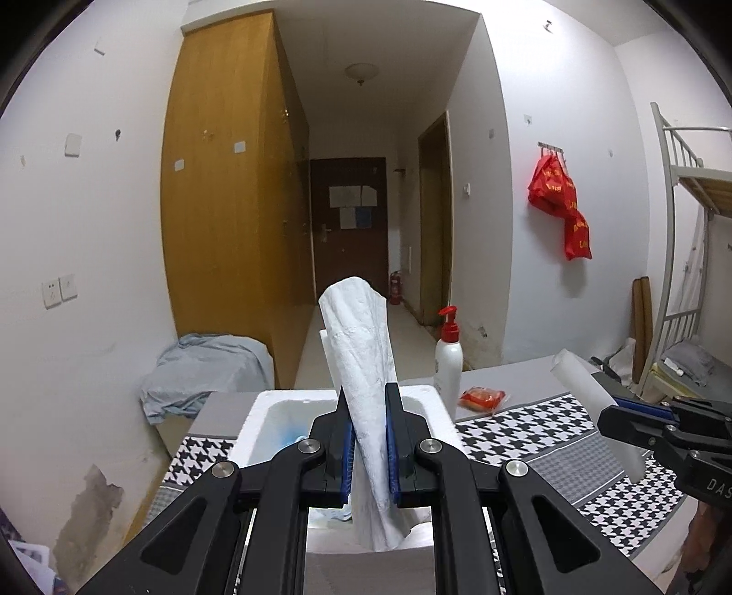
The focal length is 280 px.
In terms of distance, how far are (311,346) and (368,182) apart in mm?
2392

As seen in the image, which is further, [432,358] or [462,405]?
[432,358]

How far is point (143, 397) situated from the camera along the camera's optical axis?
0.914 m

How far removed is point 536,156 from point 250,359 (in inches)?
72.58

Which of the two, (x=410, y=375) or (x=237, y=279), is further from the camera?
(x=410, y=375)

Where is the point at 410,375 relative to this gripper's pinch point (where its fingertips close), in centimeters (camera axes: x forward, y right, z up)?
(193.3, 31.4, -39.6)

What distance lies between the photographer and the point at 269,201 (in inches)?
56.96

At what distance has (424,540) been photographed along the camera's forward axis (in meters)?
0.118

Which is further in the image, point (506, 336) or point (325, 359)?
point (325, 359)

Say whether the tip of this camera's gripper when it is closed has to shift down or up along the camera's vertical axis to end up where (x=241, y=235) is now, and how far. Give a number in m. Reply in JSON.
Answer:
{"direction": "up", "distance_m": 0.445}

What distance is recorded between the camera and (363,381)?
104 millimetres

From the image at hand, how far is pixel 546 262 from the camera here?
52.94 inches

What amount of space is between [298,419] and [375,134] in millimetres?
4090

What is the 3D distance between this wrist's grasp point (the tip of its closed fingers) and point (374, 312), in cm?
3.8

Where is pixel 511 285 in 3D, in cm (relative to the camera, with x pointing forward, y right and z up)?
(137.1, 77.2, 17.5)

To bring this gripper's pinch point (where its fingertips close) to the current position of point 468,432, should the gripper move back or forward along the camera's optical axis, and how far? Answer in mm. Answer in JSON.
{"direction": "forward", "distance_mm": 289}

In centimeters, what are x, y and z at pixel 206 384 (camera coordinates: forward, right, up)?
(101.0, -67.3, -27.6)

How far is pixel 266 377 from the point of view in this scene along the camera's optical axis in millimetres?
1349

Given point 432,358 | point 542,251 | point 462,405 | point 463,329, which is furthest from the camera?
point 432,358

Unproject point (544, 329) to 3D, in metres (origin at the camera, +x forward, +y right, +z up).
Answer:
(1.477, 1.073, -0.070)

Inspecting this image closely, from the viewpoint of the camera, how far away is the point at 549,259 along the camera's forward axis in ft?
4.401

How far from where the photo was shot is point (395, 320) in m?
3.285

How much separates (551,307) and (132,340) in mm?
2227

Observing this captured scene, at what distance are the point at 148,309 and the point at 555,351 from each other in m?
2.373

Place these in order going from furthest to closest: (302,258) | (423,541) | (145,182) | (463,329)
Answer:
(302,258) → (463,329) → (145,182) → (423,541)

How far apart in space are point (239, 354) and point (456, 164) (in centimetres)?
191.4

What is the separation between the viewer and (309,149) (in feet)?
10.964
